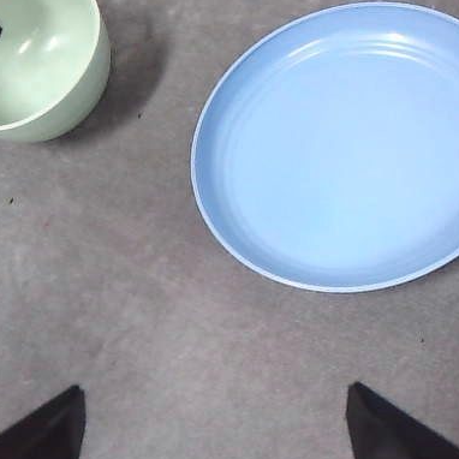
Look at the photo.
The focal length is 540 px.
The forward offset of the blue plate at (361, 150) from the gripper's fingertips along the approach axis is 10 inches.
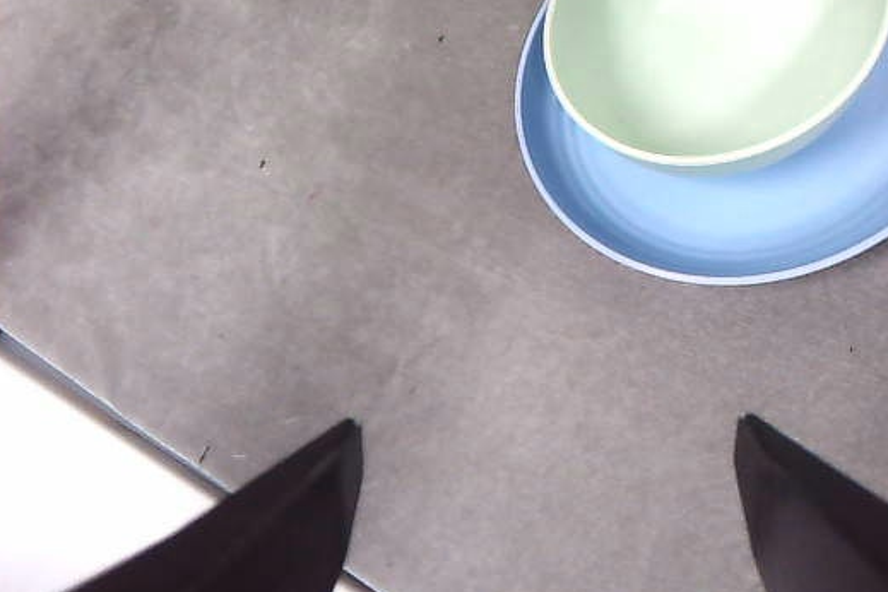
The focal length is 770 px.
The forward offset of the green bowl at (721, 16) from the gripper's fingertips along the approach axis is 11 inches.
